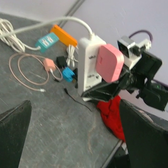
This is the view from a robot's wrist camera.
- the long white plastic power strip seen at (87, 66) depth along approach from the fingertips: 0.149 meters
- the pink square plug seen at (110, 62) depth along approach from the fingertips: 0.127 meters
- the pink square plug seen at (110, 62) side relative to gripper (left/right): right
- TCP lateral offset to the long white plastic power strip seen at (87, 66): 0.027 meters right
